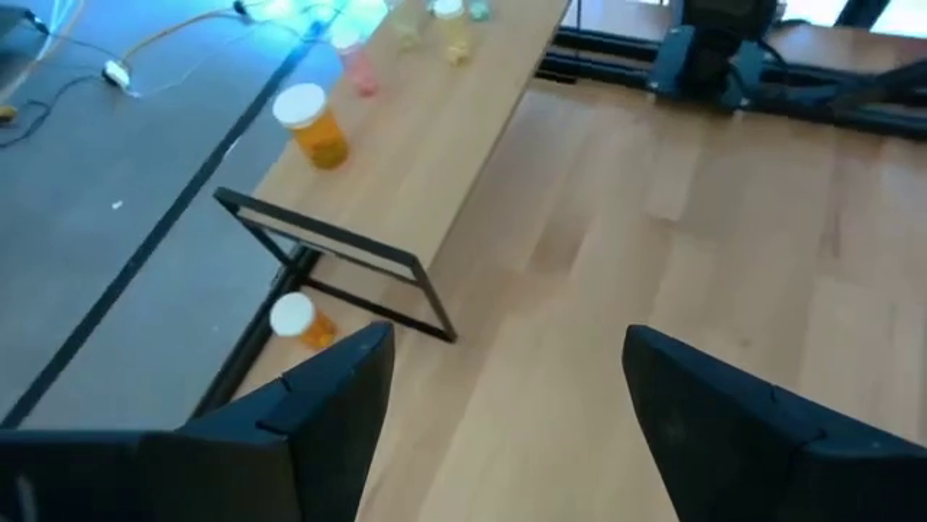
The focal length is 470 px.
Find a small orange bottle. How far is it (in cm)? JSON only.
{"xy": [300, 321], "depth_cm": 46.5}
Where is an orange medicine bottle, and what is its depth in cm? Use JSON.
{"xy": [304, 115], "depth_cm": 39.6}
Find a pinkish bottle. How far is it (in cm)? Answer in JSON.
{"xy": [345, 38], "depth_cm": 43.9}
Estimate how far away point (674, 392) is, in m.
0.08
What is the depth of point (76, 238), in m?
1.75
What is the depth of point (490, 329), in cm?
50.2
